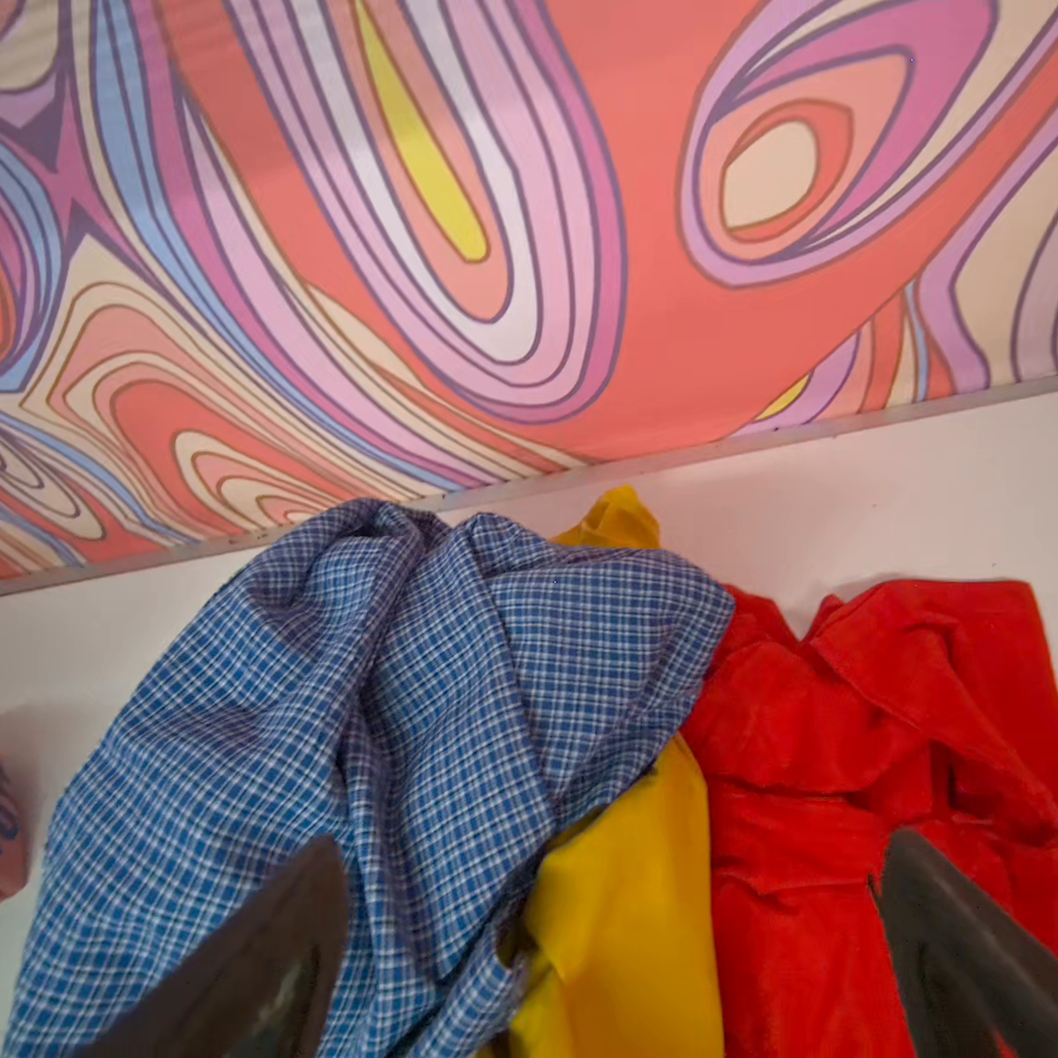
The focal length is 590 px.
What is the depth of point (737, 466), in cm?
47.1
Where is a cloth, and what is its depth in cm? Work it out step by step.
Pixel: (422, 689)
Edge pixels: (139, 687), (520, 908)
Span in pixels = √((520 - 139)² + (908 - 687)²) = 440 px
Actual span ≈ 18.2 cm
Distance = focal length · actual span / span in pixels = 590 · 18.2 / 440 = 24.4 cm
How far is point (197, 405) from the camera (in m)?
0.493
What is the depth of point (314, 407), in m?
0.496
